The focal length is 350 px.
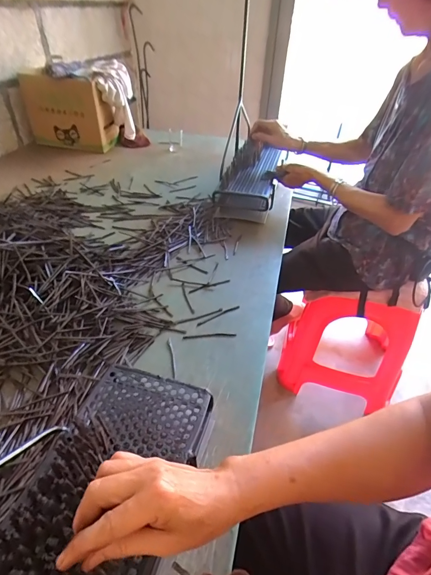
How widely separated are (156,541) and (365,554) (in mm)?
277

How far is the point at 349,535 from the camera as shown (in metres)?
0.405

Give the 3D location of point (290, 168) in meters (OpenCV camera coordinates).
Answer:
(0.206, -0.328, 0.963)

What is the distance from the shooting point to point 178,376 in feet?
1.842

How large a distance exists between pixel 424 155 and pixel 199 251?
505 mm

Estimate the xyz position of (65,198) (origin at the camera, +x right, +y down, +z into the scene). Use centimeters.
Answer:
(-44.8, -26.5, 103.8)

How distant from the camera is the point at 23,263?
0.670 m

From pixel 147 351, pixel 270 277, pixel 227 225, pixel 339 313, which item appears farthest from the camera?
pixel 339 313

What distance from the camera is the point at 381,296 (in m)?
0.967

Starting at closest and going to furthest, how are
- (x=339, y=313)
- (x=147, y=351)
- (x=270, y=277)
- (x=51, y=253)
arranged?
(x=147, y=351) < (x=51, y=253) < (x=270, y=277) < (x=339, y=313)

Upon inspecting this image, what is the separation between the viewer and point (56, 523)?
290mm

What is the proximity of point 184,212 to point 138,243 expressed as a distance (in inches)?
8.83

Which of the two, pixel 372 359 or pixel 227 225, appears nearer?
pixel 227 225

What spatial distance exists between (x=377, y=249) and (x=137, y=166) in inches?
35.01

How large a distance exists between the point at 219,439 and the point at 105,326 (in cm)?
28.5

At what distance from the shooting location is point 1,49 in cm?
125.5

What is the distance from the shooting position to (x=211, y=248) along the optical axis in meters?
0.857

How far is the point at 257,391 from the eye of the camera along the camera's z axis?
0.546 meters

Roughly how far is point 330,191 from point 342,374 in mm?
612

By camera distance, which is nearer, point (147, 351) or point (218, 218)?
point (147, 351)

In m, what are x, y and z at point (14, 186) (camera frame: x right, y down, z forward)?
(-0.641, -0.320, 1.110)

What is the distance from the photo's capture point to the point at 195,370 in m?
0.573

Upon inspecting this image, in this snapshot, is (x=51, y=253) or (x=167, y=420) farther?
(x=51, y=253)
